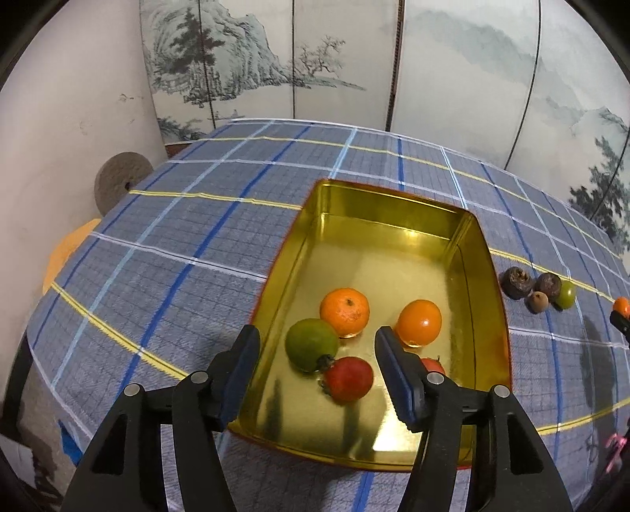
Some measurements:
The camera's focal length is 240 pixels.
With fingers that open to 1.5 centimetres, is the round green fruit near 311,338 narrow enough for the gripper to close around it?
[a] Yes
[b] No
-> [b] No
Hey, the place where the tangerine near 344,308 is: how would the round green fruit near 311,338 have to move to get there, in the camera's left/right, up/down and forward/back?
[a] left 2 centimetres / up 2 centimetres / forward 2 centimetres
[b] right 2 centimetres / up 2 centimetres / forward 2 centimetres
-> [b] right 2 centimetres / up 2 centimetres / forward 2 centimetres
